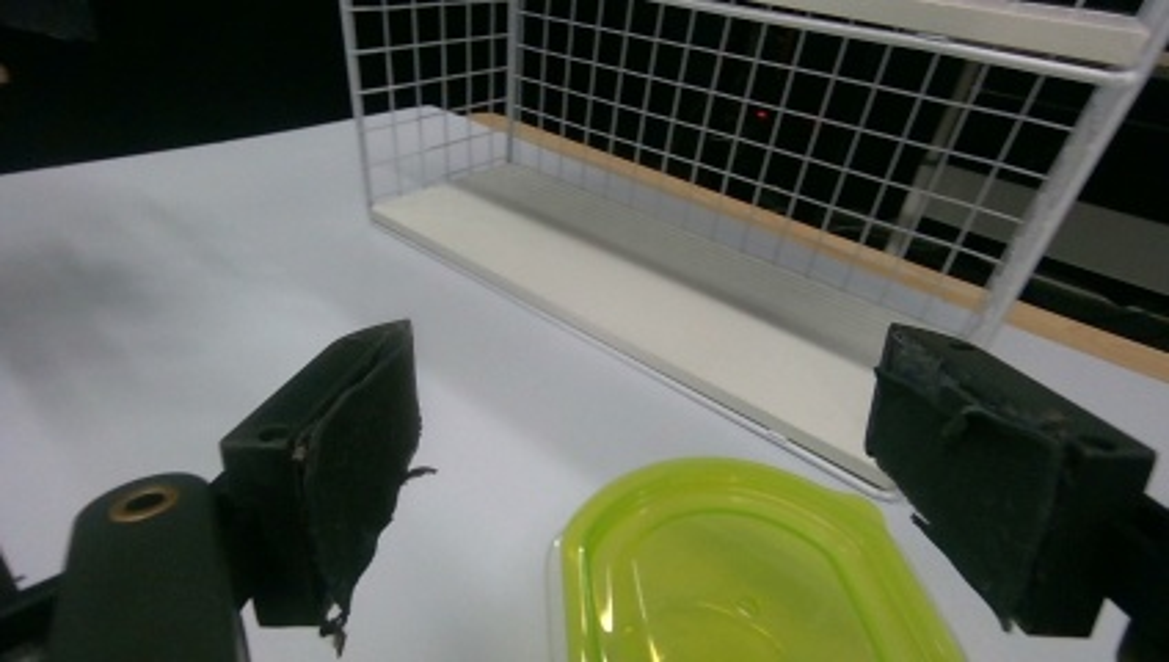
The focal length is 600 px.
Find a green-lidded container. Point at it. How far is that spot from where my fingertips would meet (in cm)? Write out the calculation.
Where the fingertips would meet: at (630, 365), depth ≈ 11.2 cm
Green-lidded container: at (745, 572), depth ≈ 18.6 cm
Forward = object depth − fingertip depth = 18.6 − 11.2 = 7.4 cm
Right of the fingertips ≈ 4.2 cm
Down from the fingertips ≈ 6.9 cm
Straight-line distance = √(forward² + right² + down²) = √(7.4² + 4.2² + 6.9²) = 11.0 cm
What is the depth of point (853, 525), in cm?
18.7
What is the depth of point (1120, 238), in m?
1.38
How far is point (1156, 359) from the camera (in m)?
0.41
